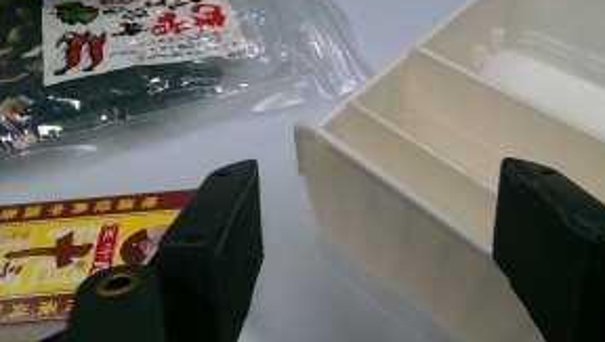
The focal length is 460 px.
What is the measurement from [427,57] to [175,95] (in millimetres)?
151

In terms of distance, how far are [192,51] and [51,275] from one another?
157 mm

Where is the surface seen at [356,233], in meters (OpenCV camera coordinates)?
(0.021, 0.025, 0.179)

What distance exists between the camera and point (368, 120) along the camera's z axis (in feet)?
0.622

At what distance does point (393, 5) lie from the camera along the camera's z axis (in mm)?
342

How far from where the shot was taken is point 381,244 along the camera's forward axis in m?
0.167

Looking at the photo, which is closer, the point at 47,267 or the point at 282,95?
the point at 47,267

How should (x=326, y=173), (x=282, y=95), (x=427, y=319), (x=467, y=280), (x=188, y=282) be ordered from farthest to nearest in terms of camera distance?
(x=282, y=95) > (x=427, y=319) > (x=326, y=173) > (x=467, y=280) > (x=188, y=282)

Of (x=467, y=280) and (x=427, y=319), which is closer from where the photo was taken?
(x=467, y=280)

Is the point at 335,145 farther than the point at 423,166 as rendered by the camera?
No

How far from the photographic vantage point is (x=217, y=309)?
2.78 inches

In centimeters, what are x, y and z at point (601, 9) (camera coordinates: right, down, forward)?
(18.3, -9.9, 26.1)

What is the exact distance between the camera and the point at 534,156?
0.645 feet

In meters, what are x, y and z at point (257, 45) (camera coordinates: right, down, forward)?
(-0.031, -0.088, 0.321)

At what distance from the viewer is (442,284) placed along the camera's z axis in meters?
0.151

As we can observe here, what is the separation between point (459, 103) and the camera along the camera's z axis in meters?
0.213

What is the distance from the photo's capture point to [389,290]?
0.206 meters

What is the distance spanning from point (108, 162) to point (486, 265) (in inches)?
8.65

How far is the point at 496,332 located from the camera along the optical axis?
147mm

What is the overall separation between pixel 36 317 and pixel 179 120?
0.439ft

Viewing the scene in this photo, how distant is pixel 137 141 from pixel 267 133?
7.7cm

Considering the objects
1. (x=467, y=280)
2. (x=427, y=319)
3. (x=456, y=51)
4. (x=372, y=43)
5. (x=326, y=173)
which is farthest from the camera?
(x=372, y=43)
